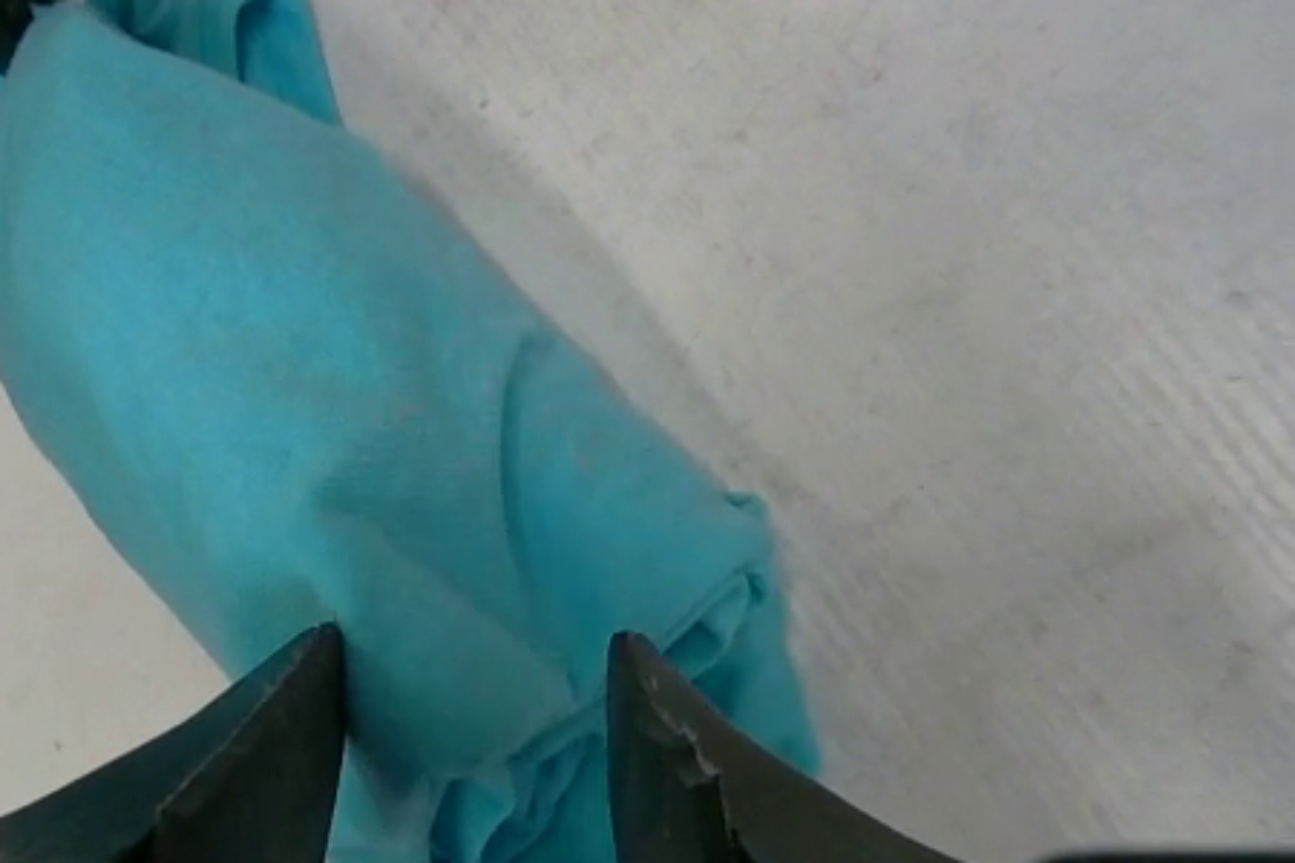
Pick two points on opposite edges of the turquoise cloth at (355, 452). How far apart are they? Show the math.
Physical size ≈ 7.9 cm
Edges: (159, 589), (545, 321)
Size in pixels = √((545 - 159)² + (589 - 321)²) = 470 px
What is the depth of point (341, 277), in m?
0.181
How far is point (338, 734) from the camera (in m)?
0.145
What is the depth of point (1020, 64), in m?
0.191
